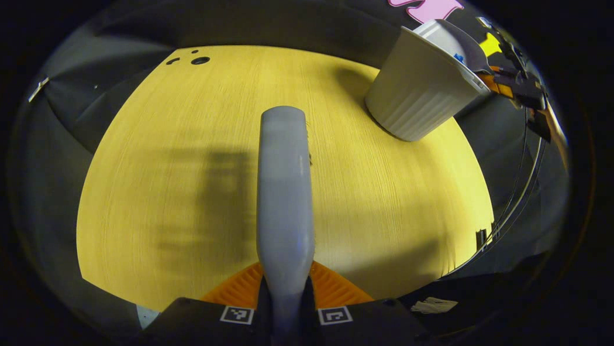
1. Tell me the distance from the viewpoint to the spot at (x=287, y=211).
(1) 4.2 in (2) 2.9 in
1
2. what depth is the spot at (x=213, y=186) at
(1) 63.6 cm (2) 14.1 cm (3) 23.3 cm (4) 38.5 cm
3
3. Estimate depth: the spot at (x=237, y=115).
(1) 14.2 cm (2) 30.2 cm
2
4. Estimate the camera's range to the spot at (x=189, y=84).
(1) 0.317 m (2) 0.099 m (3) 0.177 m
1
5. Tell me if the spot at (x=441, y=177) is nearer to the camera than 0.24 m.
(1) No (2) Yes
1
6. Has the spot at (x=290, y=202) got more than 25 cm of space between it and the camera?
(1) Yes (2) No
2
